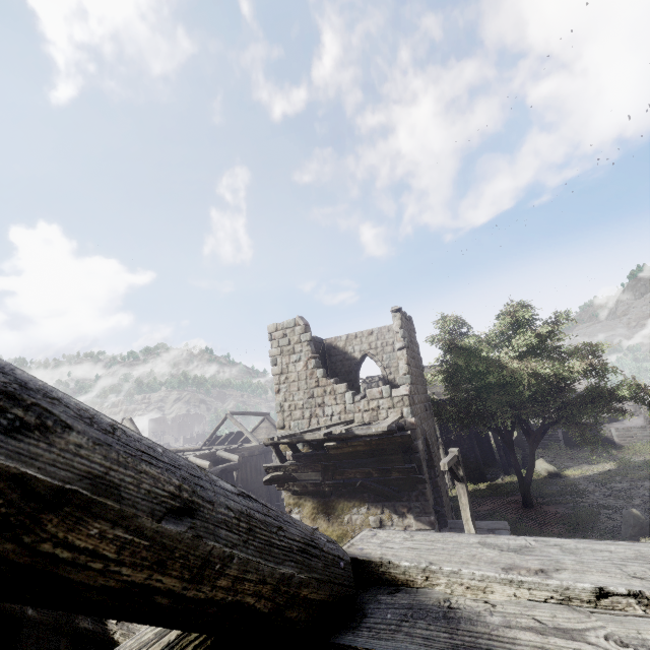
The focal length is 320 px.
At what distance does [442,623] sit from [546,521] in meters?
19.2

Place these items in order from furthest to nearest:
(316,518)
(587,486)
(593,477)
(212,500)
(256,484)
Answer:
(256,484) → (593,477) → (587,486) → (316,518) → (212,500)

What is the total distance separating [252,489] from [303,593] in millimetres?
27997

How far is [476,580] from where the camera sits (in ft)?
4.32

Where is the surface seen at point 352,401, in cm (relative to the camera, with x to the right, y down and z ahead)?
(114, 313, 1328)

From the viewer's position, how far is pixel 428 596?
1.32 m

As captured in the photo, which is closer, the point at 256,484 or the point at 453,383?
the point at 453,383

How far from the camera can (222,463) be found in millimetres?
24438

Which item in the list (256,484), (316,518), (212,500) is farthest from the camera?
(256,484)

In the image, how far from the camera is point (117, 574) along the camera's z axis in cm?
74

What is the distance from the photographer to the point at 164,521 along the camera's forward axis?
82 cm

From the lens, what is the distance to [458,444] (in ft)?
82.7

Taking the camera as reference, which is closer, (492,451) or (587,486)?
(587,486)

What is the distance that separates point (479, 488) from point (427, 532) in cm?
2443

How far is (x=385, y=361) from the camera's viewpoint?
18719 mm

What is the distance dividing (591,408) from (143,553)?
2088cm

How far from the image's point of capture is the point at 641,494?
16766 mm

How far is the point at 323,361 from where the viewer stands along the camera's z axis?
1973 centimetres

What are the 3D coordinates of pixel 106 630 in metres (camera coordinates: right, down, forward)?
(-1.64, 2.29, 2.44)

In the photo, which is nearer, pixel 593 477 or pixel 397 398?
pixel 397 398

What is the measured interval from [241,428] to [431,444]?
65.7 ft

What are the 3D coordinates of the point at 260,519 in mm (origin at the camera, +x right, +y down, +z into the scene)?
(-227, 684, 1143)

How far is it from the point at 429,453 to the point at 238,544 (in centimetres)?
1498
